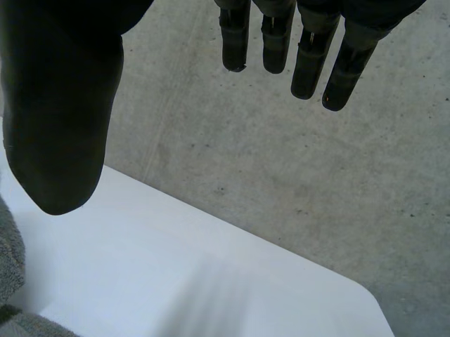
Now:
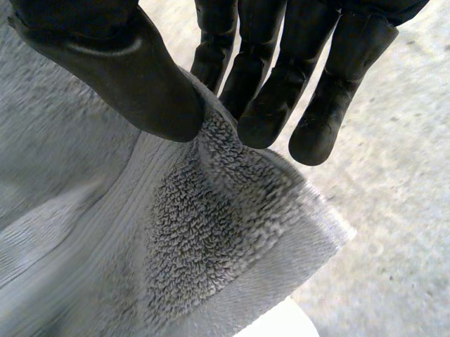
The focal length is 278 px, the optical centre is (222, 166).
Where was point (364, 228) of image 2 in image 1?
[372, 181]
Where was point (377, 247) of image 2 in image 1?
[390, 193]
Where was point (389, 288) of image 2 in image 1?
[413, 224]
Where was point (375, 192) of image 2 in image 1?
[369, 145]
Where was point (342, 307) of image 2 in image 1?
[380, 258]
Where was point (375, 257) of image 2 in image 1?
[391, 202]
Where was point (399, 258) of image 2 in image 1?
[412, 194]
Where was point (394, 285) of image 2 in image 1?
[416, 220]
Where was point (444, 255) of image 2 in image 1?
[447, 177]
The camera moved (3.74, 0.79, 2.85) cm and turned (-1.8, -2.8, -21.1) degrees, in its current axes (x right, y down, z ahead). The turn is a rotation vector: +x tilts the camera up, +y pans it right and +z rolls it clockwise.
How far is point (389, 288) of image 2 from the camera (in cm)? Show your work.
In image 1: (413, 224)
Lens distortion: small
With the camera's turn undone = (413, 224) rotated by (1.8, 2.8, 21.1) degrees = (398, 286)
Shift in x = 398 - 389 = 9 px, too small to triangulate
Estimated depth ≈ 59.5 cm
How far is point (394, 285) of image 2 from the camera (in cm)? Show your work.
In image 1: (416, 220)
Lens distortion: small
With the camera's turn undone = (416, 220) rotated by (1.8, 2.8, 21.1) degrees = (402, 283)
Shift in x = 402 - 394 = 8 px, too small to triangulate
Estimated depth ≈ 59.1 cm
